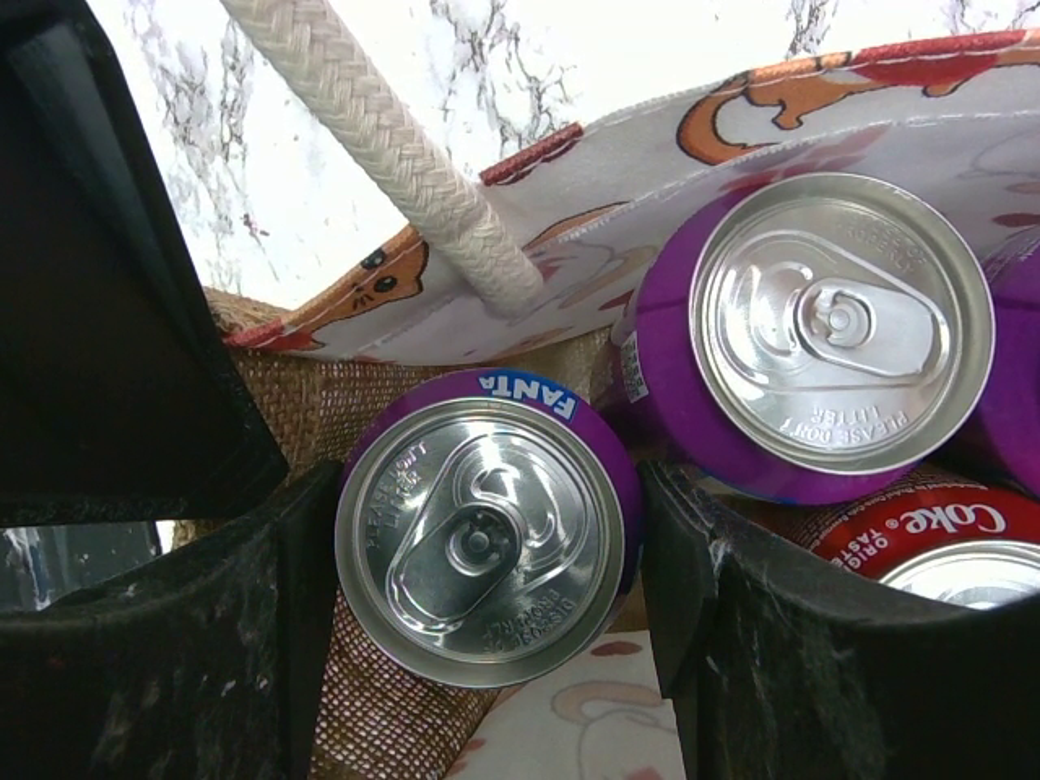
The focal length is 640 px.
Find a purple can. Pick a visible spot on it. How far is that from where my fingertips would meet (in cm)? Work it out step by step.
Where the fingertips would meet: at (493, 471), depth ≈ 14.9 cm
Purple can: at (489, 519), depth ≈ 11.5 cm
Ahead = object depth - fingertip depth = 11.5 - 14.9 = -3.4 cm
Right of the fingertips ≈ 0.1 cm
Down from the fingertips ≈ 0.4 cm
Distance = √(ahead² + right² + down²) = √((-3.4)² + 0.1² + 0.4²) = 3.4 cm
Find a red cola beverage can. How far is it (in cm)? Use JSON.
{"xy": [944, 537], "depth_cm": 11.2}
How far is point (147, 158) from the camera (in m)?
0.08
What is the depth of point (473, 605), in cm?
11.6
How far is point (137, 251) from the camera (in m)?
0.09
